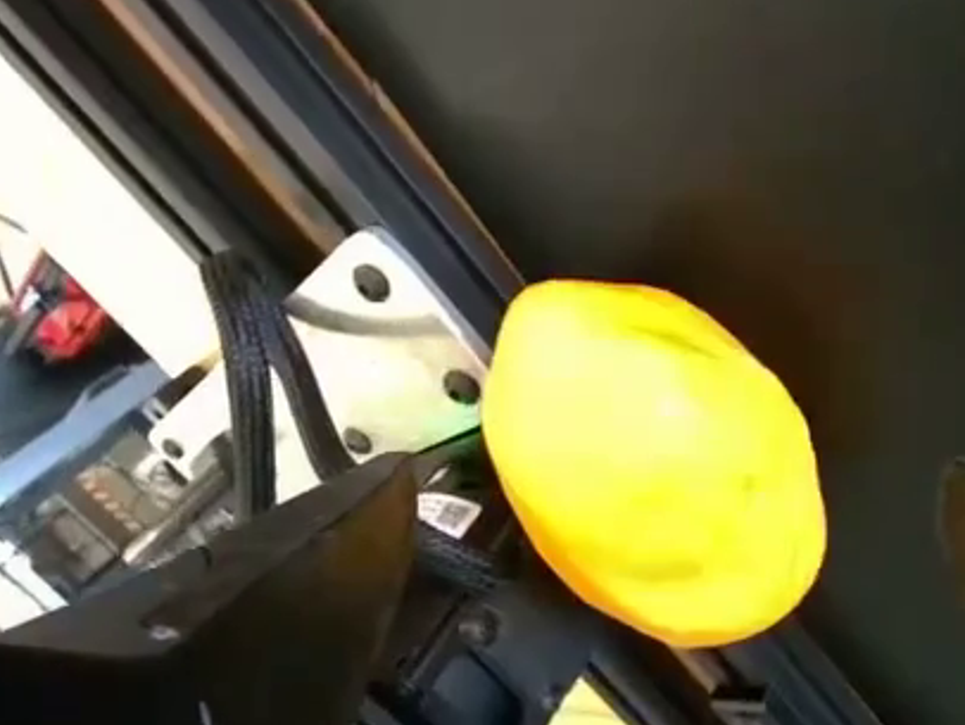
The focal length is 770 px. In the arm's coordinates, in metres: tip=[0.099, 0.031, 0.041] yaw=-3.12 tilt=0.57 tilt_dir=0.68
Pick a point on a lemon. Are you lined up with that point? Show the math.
Lemon: pixel (647, 429)
Going straight down, the gripper lands at: (689, 428)
Error right in the image ≈ -0.006 m
Error up in the image ≈ -0.001 m
Image right, in the arm's axes = (cos(yaw), sin(yaw)) = (cos(-3.12), sin(-3.12)) = (-1.000, -0.022)
Image up, in the arm's axes = (-sin(yaw), cos(yaw)) = (0.022, -1.000)
Move = error right × image right + error up × image up = -0.006 × (-1.000, -0.022) + (-0.001) × (0.022, -1.000) = (0.006, 0.001) m
Target = tip + move = (0.099, 0.031) + (0.006, 0.001) = (0.105, 0.032) m
Length of the move = √(0.006² + 0.001²) = 0.006 m
Lined up (within 0.02 m)? 0.006 < 0.02, so yes
